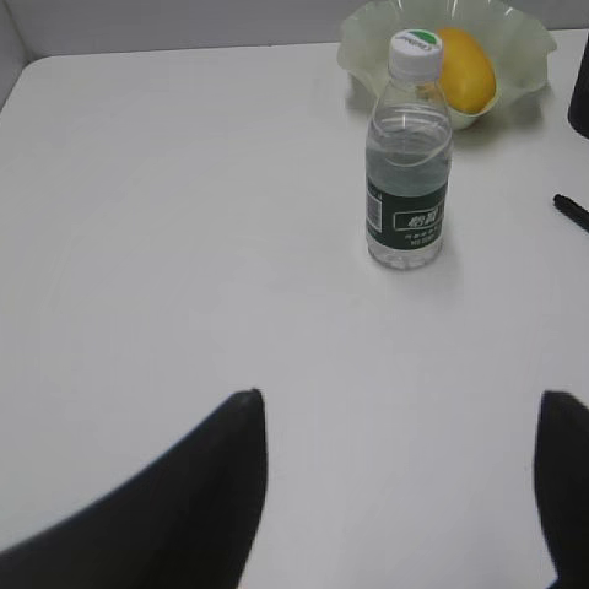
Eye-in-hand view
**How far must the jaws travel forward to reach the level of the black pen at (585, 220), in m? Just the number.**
0.376

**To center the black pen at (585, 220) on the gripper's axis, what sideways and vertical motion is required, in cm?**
15.8 right / 6.1 down

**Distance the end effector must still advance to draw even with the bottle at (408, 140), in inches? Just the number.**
11.1

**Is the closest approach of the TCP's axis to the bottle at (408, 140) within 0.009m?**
no

